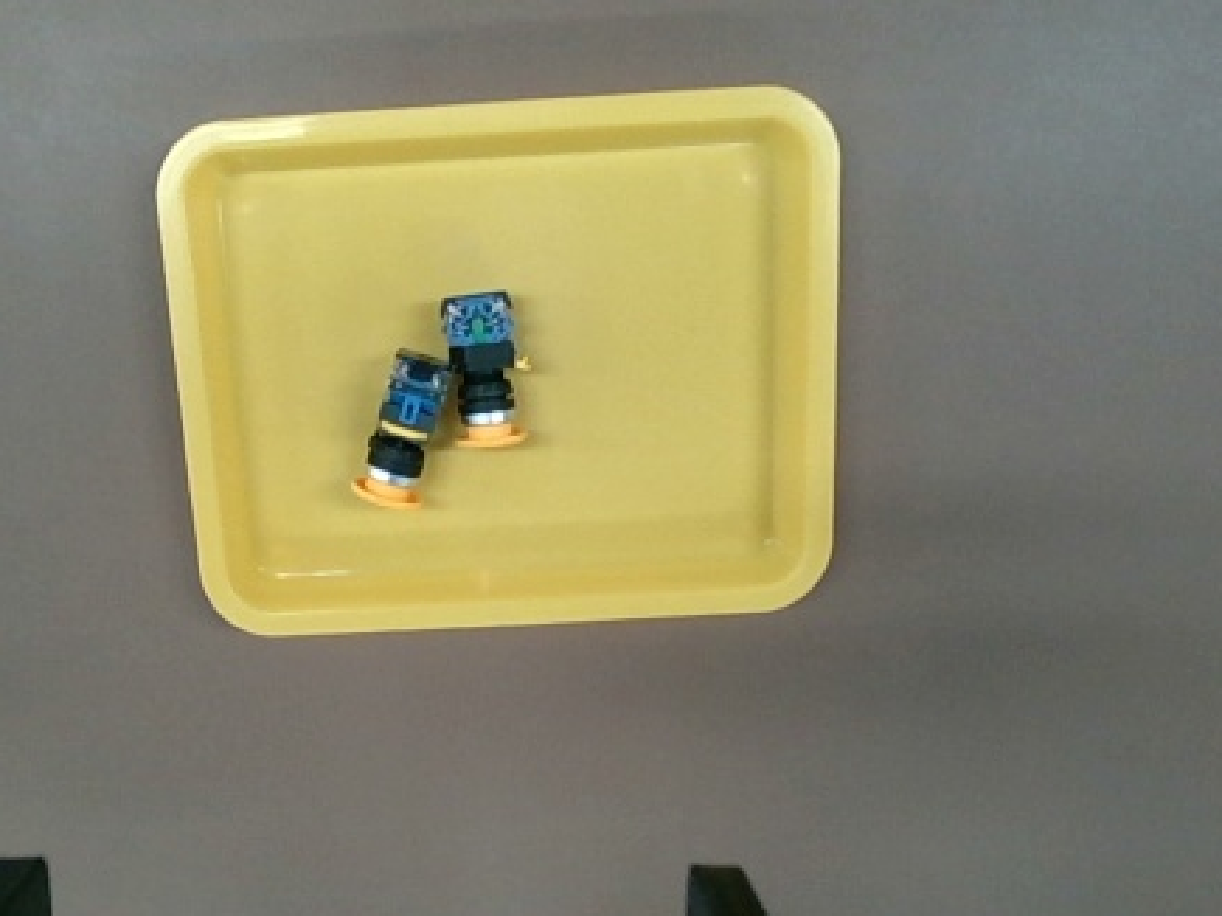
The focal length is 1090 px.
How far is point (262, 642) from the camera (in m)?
0.617
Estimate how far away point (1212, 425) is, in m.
0.575
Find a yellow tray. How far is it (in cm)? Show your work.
Location: (655, 231)
Opposite edges: (179, 380), (832, 345)
Apparent span = sqrt((832 - 179)**2 + (380 - 345)**2) = 654 px
True span ~ 33.3 cm
Depth = focal length * true span / apparent span = 1090 * 33.3 / 654 = 55.5 cm
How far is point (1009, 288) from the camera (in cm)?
56.1
